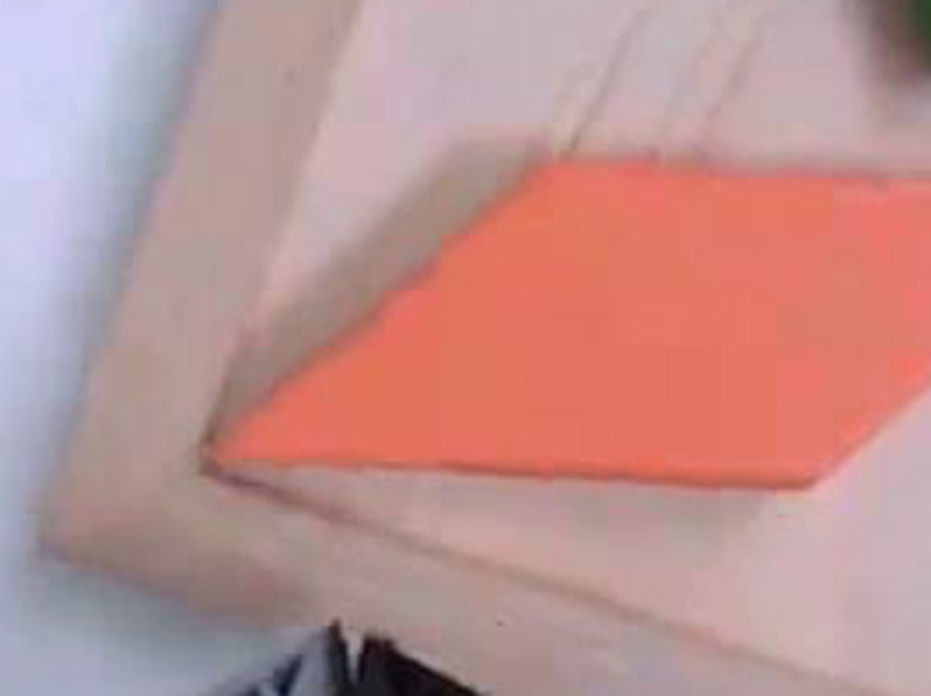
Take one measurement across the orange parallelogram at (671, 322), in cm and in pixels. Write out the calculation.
Actual size ≈ 2.7 cm
Edges: (664, 485), (679, 164)
Size in pixels = sqrt((679 - 664)^2 + (485 - 164)^2) = 321 px
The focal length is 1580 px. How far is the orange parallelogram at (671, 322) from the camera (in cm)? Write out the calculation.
Depth = focal length * actual size / size in pixels = 1580 * 2.7 / 321 = 13.3 cm
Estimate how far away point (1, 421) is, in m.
0.13
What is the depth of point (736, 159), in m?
0.13
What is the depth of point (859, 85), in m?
0.13
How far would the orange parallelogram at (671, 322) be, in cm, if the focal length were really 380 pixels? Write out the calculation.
Depth = focal length * actual size / size in pixels = 380 * 2.7 / 321 = 3.2 cm
